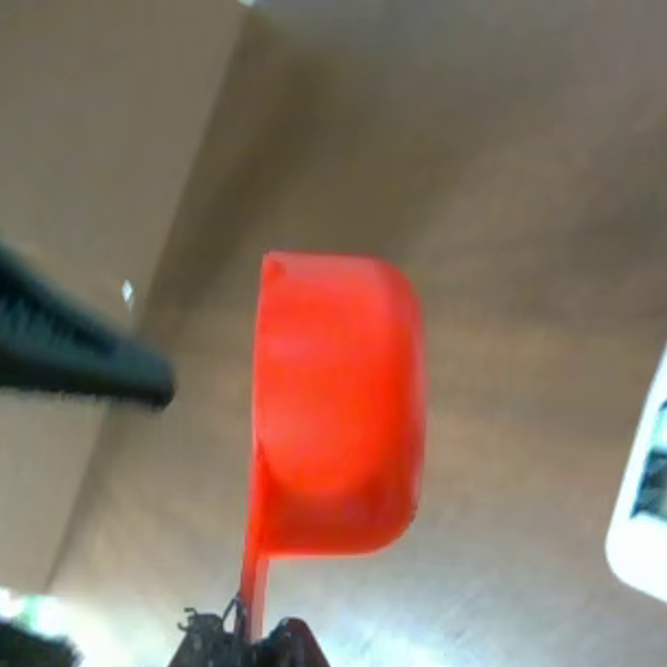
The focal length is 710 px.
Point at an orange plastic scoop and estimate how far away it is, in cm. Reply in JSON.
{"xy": [340, 342], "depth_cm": 9.9}
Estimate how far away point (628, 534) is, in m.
0.239
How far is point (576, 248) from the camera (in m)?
0.320
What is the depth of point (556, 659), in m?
0.266
